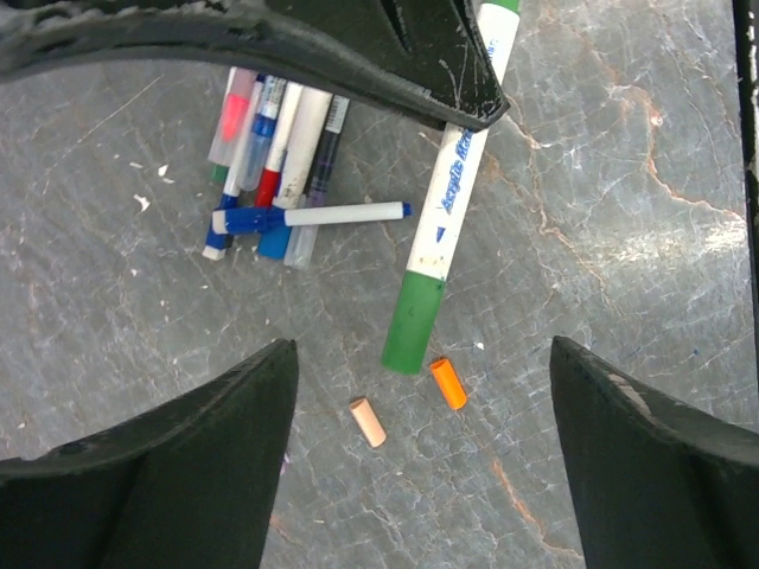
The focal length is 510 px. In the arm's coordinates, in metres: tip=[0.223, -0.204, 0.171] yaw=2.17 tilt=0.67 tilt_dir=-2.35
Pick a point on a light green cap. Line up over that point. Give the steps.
Light green cap: pixel (422, 289)
Where the gripper would land: (423, 347)
Gap right in the image ~ 0.000 m
Gap up in the image ~ 0.017 m
Image right, in the arm's axes = (cos(yaw), sin(yaw)) = (cos(2.17), sin(2.17)) = (-0.564, 0.826)
Image up, in the arm's axes = (-sin(yaw), cos(yaw)) = (-0.826, -0.564)
Move = gap right * image right + gap up * image up = 0.000 * (-0.564, 0.826) + 0.017 * (-0.826, -0.564) = (-0.014, -0.010) m
Goal = tip + move = (0.223, -0.204) + (-0.014, -0.010) = (0.209, -0.214) m
Length of the move = sqrt((-0.014)**2 + (-0.010)**2) = 0.017 m
Lined up before the move (within 0.02 m)? 0.017 < 0.02, so yes
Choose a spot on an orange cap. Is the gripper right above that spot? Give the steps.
Orange cap: pixel (444, 372)
Where the gripper would land: (423, 347)
Gap right in the image ~ -0.011 m (measured in the arm's xy plane; from this camera angle, the point appears right of the landing spot)
Gap up in the image ~ -0.071 m
Image right, in the arm's axes = (cos(yaw), sin(yaw)) = (cos(2.17), sin(2.17)) = (-0.564, 0.826)
Image up, in the arm's axes = (-sin(yaw), cos(yaw)) = (-0.826, -0.564)
Move = gap right * image right + gap up * image up = -0.011 * (-0.564, 0.826) + (-0.071) * (-0.826, -0.564) = (0.065, 0.031) m
Goal = tip + move = (0.223, -0.204) + (0.065, 0.031) = (0.288, -0.173) m
Length of the move = sqrt(0.065**2 + 0.031**2) = 0.072 m
Lined up (within 0.02 m)? 0.072 >= 0.02, so no
